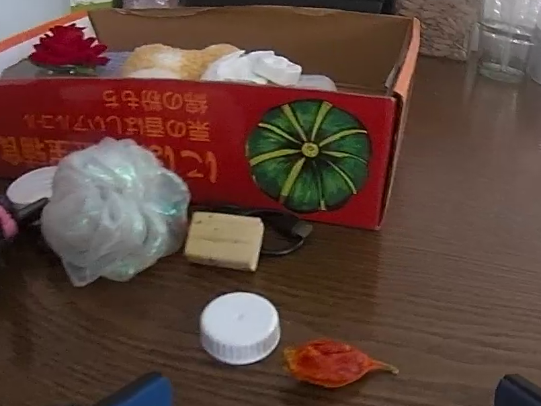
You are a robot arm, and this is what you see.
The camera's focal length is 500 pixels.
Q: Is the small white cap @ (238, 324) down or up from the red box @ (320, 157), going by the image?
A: Down
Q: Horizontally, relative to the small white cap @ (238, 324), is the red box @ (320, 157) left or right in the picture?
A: Right
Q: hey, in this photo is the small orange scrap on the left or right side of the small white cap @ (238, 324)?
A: Right
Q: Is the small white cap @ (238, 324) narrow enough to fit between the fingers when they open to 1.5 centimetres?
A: Nope
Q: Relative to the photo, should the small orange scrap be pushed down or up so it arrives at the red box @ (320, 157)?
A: Up
